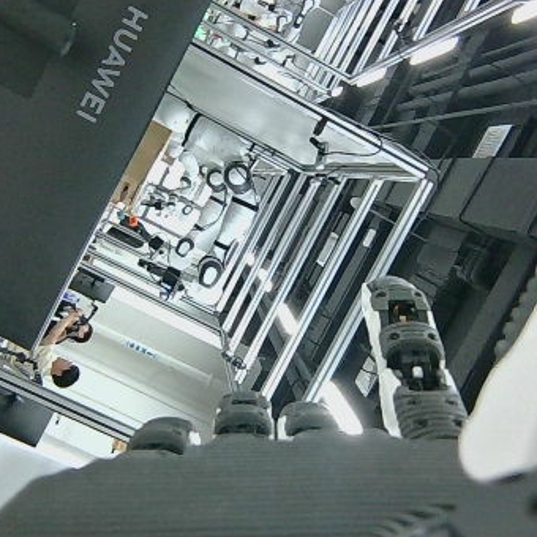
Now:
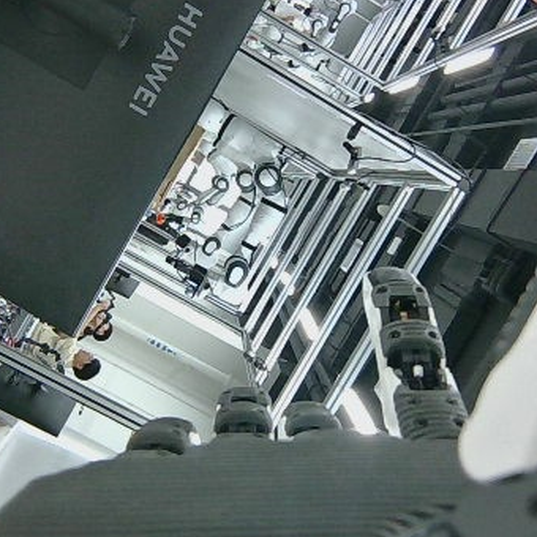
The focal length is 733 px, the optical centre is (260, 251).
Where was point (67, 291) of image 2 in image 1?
[22, 304]
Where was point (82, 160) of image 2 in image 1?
[31, 170]
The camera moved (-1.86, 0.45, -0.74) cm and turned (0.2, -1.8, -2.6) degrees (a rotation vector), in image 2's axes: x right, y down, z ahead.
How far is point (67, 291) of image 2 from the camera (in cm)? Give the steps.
Match in image 1: (22, 304)
Lens distortion: small
With the camera's turn undone = (22, 304) rotated by (-0.2, 1.8, 2.6) degrees = (45, 296)
Shift in x = 45 - 67 = -22 px
Pixels from centre = 45 - 260 = -215 px
Depth = (focal length * move right - pixels from centre * move ahead) / shift = (733 * (-1.86) - (-215) * (-0.74)) / (-22) = (-1363.38 - 159.1) / (-22) = -1522.48 / (-22) = 69.2 cm
